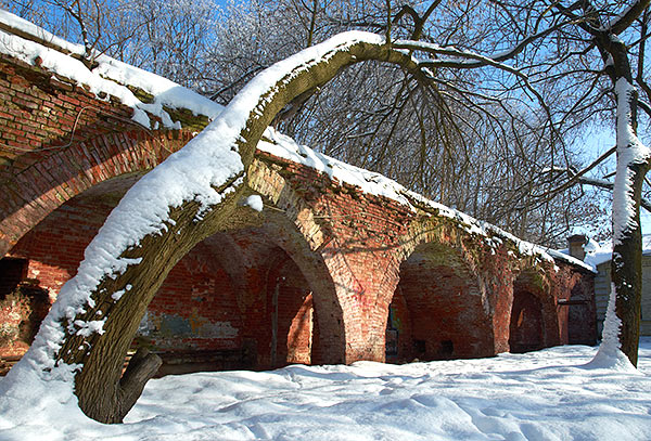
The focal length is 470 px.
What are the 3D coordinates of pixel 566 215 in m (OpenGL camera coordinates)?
(3.76, 0.08, -7.32)

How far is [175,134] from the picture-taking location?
4.81 metres

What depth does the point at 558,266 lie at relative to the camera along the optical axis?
546 inches

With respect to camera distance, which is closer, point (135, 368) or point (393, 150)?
point (135, 368)

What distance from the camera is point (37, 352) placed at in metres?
2.30

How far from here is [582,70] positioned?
7133 mm

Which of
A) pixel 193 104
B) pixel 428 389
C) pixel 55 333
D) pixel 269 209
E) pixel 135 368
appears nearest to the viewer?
pixel 55 333

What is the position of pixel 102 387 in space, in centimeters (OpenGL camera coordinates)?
(-117, -88, -248)

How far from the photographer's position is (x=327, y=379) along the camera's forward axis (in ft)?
16.6

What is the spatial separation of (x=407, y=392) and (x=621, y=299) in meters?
3.82

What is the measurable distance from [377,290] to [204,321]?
3.01 meters

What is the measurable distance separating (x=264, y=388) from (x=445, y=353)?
718 cm

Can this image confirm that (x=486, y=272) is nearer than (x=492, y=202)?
No

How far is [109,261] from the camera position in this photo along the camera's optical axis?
97.7 inches

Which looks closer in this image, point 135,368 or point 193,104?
point 135,368

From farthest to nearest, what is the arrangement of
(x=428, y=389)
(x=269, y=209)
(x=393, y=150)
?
(x=393, y=150) > (x=269, y=209) > (x=428, y=389)

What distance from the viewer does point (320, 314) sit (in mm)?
6746

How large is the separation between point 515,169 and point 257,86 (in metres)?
4.56

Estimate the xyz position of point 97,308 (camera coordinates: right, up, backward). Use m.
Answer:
(-1.18, -0.45, -2.43)

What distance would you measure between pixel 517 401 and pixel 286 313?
603 centimetres

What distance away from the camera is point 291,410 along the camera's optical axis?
3.07 m

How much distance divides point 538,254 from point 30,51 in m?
11.9

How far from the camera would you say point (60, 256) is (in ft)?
20.2
